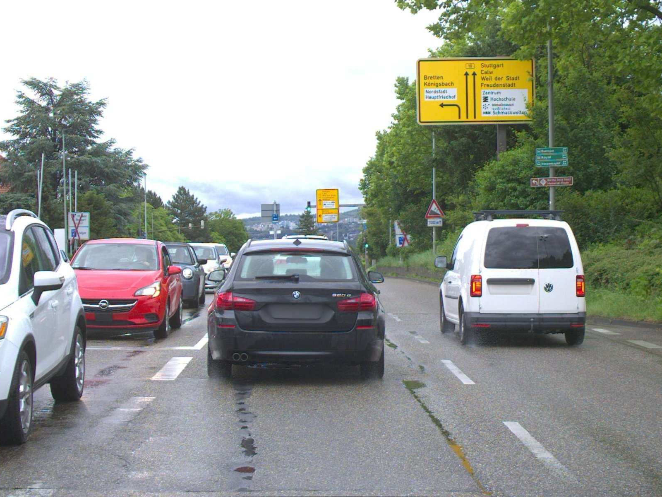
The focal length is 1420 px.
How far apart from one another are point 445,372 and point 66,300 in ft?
18.4

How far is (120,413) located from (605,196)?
25409 mm

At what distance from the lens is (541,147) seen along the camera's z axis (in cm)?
3864

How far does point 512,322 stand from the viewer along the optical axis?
18.9m

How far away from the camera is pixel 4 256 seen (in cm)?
1155

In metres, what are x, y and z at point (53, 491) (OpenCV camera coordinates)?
(-1.63, 1.42, 8.34)

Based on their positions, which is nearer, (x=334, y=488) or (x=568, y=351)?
(x=334, y=488)

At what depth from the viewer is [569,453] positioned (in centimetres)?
990

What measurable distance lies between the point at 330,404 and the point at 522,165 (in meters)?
27.2

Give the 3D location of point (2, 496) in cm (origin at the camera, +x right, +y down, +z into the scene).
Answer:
(-211, 158, 908)

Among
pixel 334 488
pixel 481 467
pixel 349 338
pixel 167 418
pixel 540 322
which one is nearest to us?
pixel 334 488

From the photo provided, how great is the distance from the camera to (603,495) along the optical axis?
828 centimetres

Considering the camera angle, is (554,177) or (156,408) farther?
(554,177)

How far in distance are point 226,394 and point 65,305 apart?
243cm

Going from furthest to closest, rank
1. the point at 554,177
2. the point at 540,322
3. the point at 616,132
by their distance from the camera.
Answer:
the point at 616,132 → the point at 554,177 → the point at 540,322

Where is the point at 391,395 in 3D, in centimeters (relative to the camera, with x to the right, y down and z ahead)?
(57, 140, 1355)

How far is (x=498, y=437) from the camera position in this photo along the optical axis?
35.2 feet

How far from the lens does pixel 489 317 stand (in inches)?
749

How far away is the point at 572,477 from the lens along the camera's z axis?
29.7 feet

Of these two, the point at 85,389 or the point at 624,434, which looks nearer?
the point at 624,434

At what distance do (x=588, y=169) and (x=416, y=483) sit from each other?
97.7ft

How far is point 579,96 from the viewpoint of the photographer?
125 feet

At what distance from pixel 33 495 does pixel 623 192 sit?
94.2ft
